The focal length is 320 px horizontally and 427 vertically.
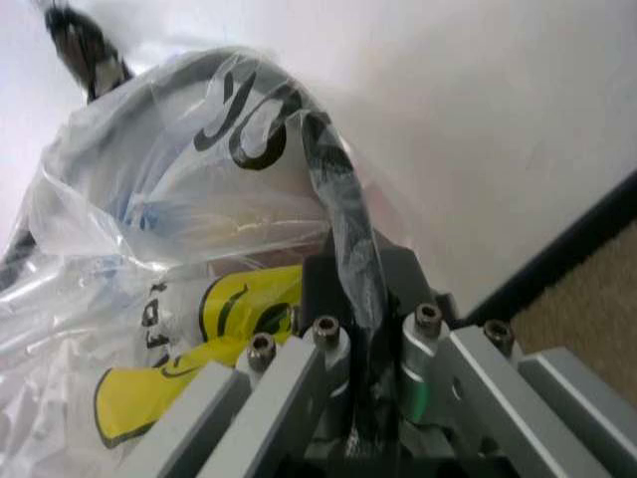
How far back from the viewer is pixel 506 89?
0.383 meters

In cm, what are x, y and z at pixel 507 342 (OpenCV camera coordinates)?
(5.1, 2.0, 8.6)

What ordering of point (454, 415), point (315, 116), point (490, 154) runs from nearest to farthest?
1. point (454, 415)
2. point (315, 116)
3. point (490, 154)

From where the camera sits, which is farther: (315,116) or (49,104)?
(49,104)

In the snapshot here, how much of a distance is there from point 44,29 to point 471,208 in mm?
528

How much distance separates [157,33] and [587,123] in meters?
0.518

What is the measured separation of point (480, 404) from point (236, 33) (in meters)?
0.365

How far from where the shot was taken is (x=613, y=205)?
43.3cm

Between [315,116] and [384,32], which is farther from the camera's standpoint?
[384,32]

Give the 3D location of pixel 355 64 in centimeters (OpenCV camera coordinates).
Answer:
(4.5, -15.1, 36.7)

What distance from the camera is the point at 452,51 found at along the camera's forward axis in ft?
1.203

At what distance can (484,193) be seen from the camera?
0.428m

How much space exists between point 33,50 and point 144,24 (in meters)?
0.127

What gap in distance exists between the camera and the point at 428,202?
429 mm

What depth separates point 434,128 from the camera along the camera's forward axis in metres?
0.396

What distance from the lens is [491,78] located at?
0.377 metres

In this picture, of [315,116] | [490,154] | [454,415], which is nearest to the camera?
[454,415]

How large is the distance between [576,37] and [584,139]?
0.098m

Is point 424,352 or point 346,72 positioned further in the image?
point 346,72

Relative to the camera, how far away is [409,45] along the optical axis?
363 millimetres

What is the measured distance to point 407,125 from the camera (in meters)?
0.393

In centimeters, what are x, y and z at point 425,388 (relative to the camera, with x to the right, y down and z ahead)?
(3.1, 3.2, 9.2)

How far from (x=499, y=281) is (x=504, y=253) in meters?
0.035
